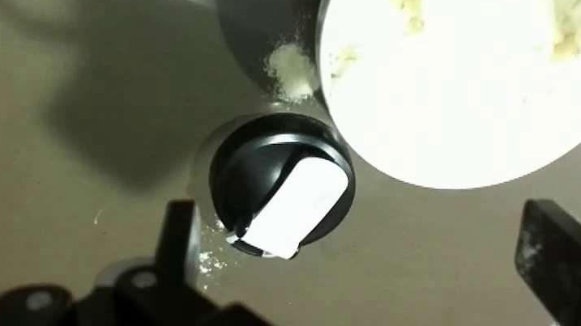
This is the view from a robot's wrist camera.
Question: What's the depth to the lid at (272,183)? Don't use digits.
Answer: thirty-eight centimetres

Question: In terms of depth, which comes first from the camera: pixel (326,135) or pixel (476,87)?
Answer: pixel (476,87)

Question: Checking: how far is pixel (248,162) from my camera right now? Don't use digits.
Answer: thirty-eight centimetres

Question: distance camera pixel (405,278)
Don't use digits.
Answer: forty-seven centimetres

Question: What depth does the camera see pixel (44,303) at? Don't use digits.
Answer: ten centimetres

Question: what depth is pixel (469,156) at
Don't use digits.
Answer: thirty-four centimetres

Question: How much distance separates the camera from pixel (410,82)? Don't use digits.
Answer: thirty-three centimetres

